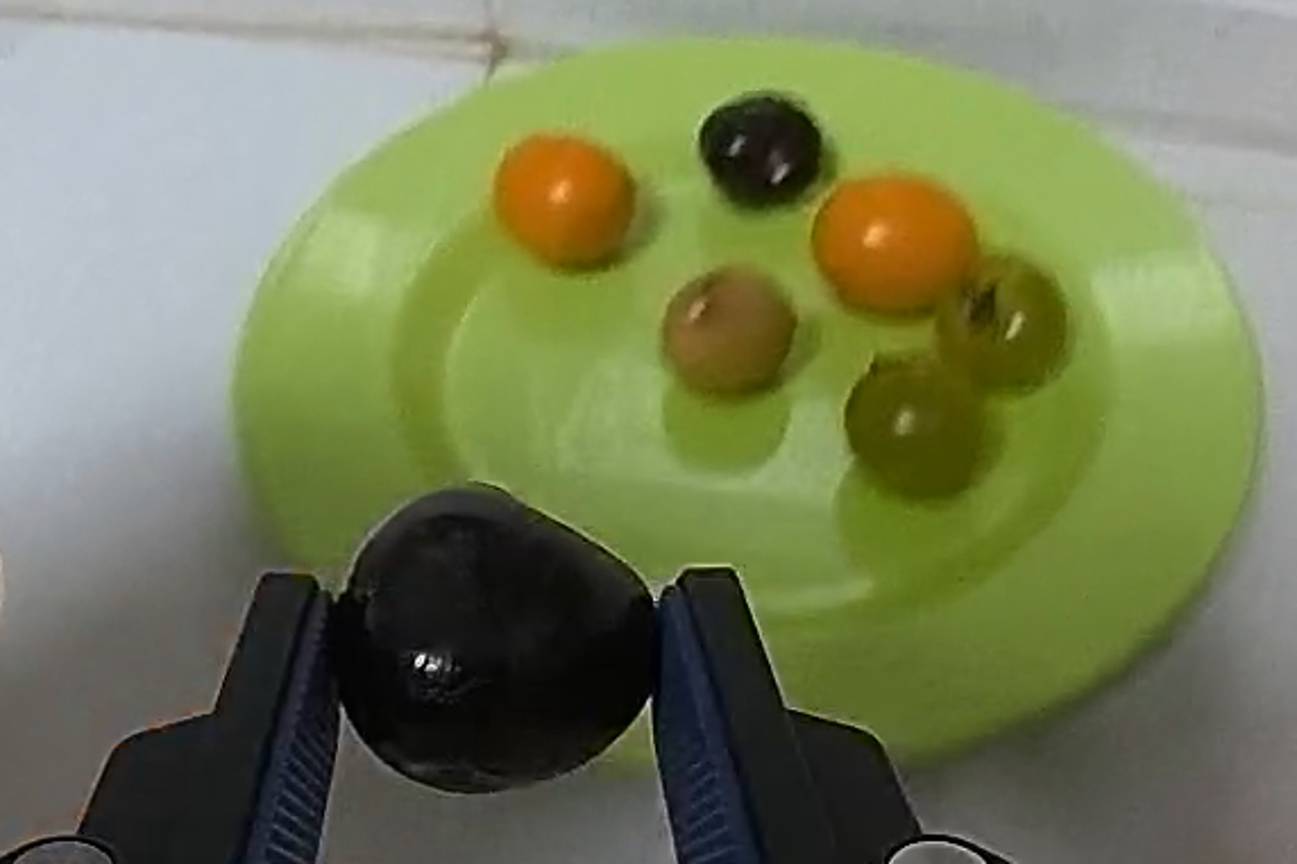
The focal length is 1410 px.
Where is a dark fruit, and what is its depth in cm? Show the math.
Location: (493, 645)
Opposite edges: (350, 582), (632, 723)
Span in pixels = √((632 − 350)² + (723 − 582)²) = 315 px
Actual span ≈ 2.6 cm
Depth = focal length × actual span ÷ span in pixels = 1410 × 2.6 ÷ 315 = 11.6 cm
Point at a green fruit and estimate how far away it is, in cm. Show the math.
Location: (921, 432)
Opposite edges: (914, 354), (914, 497)
Span in pixels = 497 − 354 = 143 px
Actual span ≈ 2.7 cm
Depth = focal length × actual span ÷ span in pixels = 1410 × 2.7 ÷ 143 = 26.6 cm
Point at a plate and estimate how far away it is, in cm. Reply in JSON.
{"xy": [404, 359], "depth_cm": 30.5}
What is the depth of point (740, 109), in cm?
33.2
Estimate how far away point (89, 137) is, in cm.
40.6
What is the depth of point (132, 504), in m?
0.29
